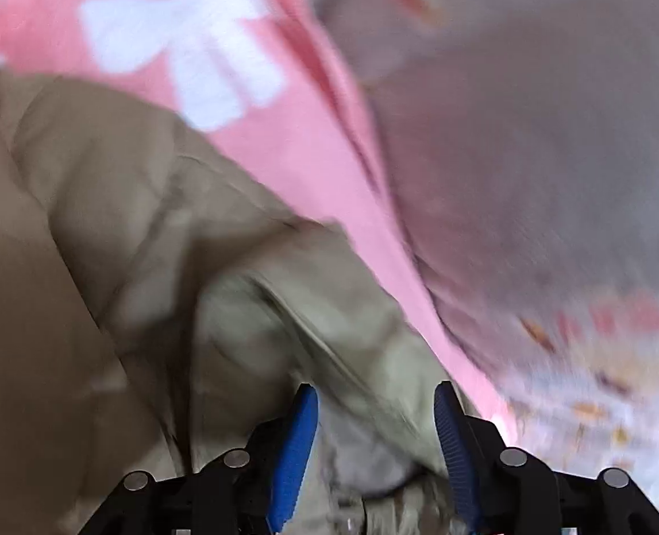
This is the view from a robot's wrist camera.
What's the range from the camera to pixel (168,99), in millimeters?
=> approx. 125mm
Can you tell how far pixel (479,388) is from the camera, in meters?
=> approx. 0.40m
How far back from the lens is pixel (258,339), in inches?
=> approx. 5in
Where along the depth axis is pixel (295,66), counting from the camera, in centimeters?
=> approx. 19cm
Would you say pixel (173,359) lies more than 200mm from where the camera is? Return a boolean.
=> false
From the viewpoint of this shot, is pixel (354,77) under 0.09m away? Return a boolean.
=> false
